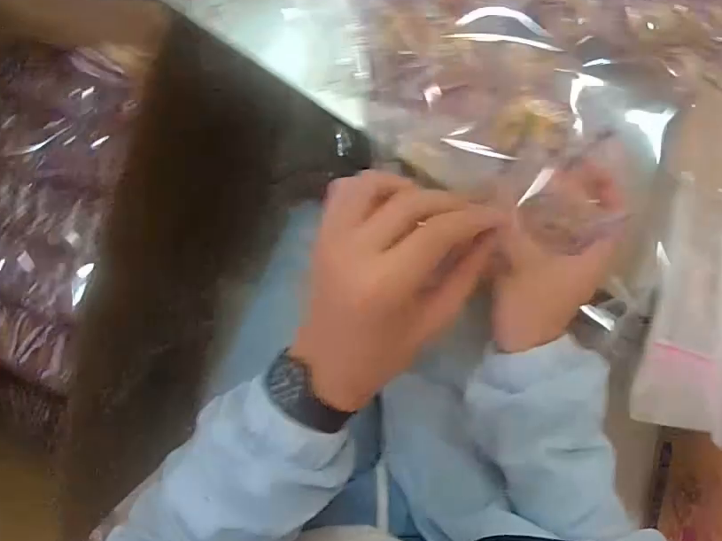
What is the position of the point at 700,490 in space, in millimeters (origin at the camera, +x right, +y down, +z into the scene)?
(660, 475, 895)

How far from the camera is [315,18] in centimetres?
47.4

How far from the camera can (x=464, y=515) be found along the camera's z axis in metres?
0.392

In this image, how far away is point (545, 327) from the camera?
35.4 cm

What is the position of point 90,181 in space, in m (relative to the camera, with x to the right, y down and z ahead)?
(-0.345, -0.100, 0.617)

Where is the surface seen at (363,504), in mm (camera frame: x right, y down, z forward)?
(-7, 224, 495)

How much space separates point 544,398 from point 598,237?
4.43 inches

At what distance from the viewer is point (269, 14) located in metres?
0.477

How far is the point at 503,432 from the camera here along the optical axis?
34.5 centimetres

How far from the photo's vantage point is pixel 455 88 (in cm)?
47.2

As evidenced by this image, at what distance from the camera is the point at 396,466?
49.9cm

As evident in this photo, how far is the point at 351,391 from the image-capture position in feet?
0.991

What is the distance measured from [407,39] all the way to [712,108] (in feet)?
1.154

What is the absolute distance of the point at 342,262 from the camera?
28.3cm
